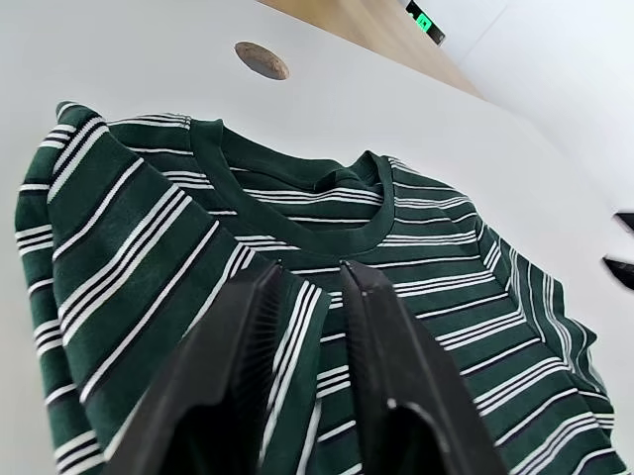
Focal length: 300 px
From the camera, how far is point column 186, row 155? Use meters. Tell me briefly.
Depth: 0.153m.
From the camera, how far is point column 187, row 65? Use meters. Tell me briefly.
Depth: 0.207m.
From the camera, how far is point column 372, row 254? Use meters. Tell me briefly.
Depth: 0.193m.
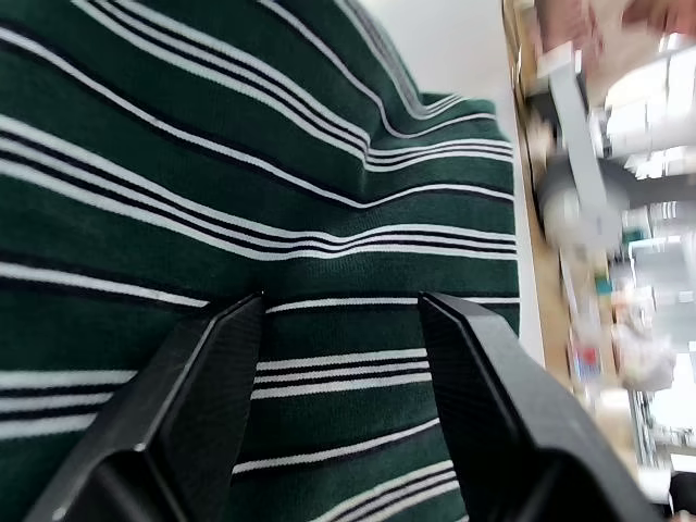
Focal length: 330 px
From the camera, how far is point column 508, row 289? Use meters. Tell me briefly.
Depth: 0.148m.
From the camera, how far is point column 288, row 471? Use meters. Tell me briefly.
Depth: 0.091m.
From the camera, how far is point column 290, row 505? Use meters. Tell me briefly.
Depth: 0.089m.
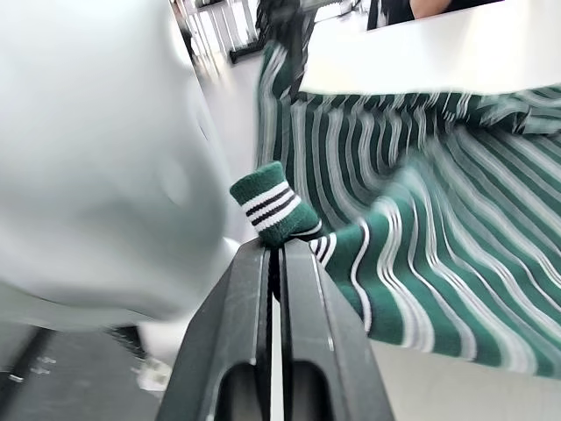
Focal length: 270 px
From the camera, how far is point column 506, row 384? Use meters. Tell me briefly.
Depth: 0.135m.
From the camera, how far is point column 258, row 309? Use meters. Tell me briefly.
Depth: 0.062m.
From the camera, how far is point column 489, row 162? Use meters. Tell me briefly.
Depth: 0.241m.
